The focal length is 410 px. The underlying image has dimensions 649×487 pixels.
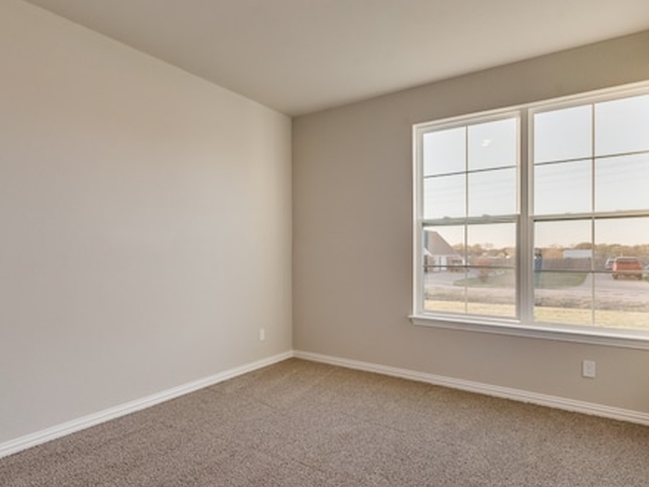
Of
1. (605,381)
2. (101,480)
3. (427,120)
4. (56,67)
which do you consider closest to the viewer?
(101,480)

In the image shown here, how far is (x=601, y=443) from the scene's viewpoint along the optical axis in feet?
8.63

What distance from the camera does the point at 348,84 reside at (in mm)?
3748

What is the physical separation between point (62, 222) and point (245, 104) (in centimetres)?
213

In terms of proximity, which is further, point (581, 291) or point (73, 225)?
point (581, 291)

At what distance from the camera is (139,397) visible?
9.77ft

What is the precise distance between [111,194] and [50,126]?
562 millimetres

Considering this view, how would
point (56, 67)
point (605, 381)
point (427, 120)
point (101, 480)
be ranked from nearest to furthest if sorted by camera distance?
point (101, 480)
point (56, 67)
point (605, 381)
point (427, 120)

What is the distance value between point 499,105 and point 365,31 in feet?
4.42

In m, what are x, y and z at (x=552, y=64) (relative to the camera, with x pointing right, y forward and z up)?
(1.71, 3.29, 1.36)

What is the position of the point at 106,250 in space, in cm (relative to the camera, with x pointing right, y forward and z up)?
(-156, 280, -5)

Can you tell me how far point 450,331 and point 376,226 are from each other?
3.87 feet

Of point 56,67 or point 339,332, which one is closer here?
point 56,67

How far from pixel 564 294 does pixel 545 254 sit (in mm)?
331

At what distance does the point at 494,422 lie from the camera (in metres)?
2.91

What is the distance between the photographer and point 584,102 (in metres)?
3.24

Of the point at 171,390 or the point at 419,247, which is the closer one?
the point at 171,390

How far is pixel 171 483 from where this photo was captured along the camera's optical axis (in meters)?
2.03

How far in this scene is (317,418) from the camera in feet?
9.53

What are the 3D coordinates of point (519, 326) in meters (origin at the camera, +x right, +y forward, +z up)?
(1.53, 3.35, -0.66)

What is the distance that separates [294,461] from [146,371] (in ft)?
4.69

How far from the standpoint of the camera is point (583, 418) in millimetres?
3006

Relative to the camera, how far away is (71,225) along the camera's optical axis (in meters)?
2.60
